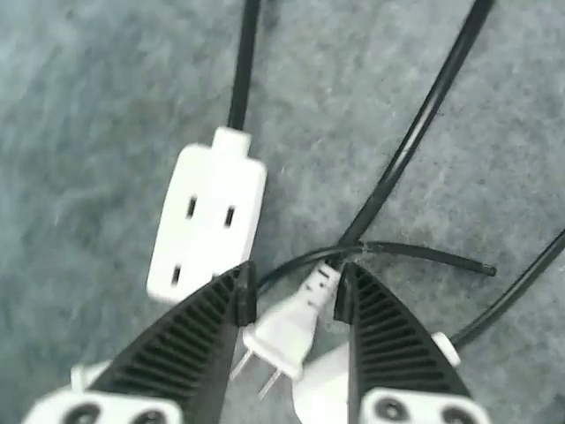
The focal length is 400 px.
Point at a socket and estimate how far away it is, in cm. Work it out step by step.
Pixel: (207, 226)
Edges: (164, 207), (256, 229)
Span in pixels = sqrt((256 - 164)**2 + (229 - 207)**2) = 95 px
Real span ~ 3.0 cm
Depth = focal length * real span / span in pixels = 400 * 3.0 / 95 = 12.6 cm
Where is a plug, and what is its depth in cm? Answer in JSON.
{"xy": [283, 334], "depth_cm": 13.7}
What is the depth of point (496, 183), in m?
0.134
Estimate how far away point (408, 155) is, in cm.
13.4
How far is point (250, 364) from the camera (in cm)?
15.0
